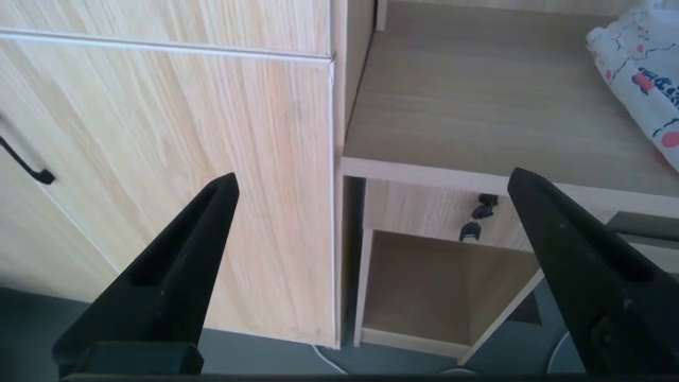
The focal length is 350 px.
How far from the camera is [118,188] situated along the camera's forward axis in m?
0.486

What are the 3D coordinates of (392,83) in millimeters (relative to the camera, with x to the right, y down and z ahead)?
(73, -161, 481)

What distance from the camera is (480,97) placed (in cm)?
46.3

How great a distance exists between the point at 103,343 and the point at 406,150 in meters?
0.359

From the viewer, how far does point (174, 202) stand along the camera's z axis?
49.2 cm

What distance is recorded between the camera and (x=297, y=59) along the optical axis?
306 mm

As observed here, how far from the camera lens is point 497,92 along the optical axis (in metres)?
0.471

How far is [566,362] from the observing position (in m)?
0.927

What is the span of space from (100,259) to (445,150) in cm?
67.9

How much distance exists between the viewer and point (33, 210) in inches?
22.65

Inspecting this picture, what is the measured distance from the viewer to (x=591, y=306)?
0.085 metres

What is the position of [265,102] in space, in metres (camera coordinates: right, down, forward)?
(-0.074, -0.096, 0.345)

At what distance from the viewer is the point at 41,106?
39.0 cm

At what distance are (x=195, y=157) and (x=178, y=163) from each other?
30mm

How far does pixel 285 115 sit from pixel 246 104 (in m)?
0.041

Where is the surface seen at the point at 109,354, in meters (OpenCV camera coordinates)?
(-0.043, 0.029, 0.064)

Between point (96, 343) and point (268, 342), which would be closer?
point (96, 343)

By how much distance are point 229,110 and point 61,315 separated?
3.228 ft

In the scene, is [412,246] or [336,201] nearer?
[336,201]

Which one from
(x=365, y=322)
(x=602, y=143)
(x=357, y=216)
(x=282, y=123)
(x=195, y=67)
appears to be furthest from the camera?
(x=365, y=322)

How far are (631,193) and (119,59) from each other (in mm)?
534

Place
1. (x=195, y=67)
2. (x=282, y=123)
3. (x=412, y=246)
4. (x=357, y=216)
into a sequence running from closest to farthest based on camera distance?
(x=195, y=67) → (x=282, y=123) → (x=357, y=216) → (x=412, y=246)

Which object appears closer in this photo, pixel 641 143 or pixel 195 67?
pixel 195 67
